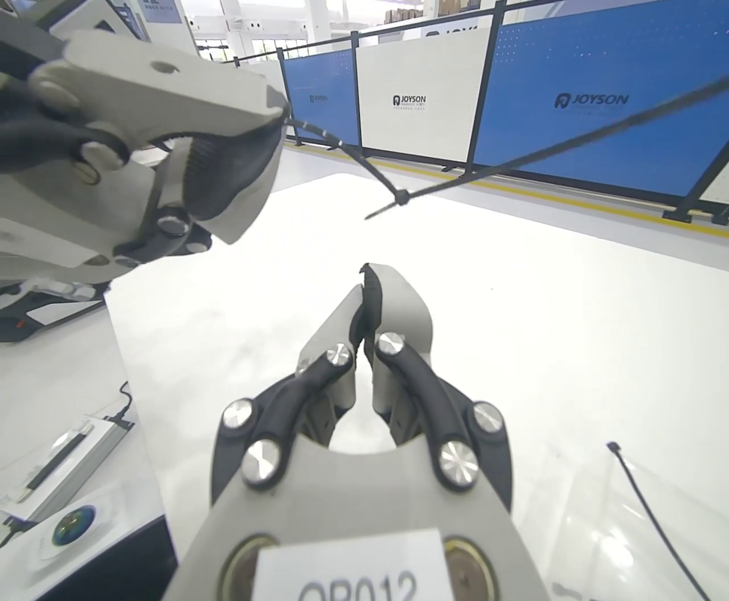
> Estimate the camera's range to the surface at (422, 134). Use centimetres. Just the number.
221.6
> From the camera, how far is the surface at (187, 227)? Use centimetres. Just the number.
9.3
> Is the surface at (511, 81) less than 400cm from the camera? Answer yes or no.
yes
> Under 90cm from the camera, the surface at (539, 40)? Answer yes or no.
no
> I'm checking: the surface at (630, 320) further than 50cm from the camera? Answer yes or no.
no
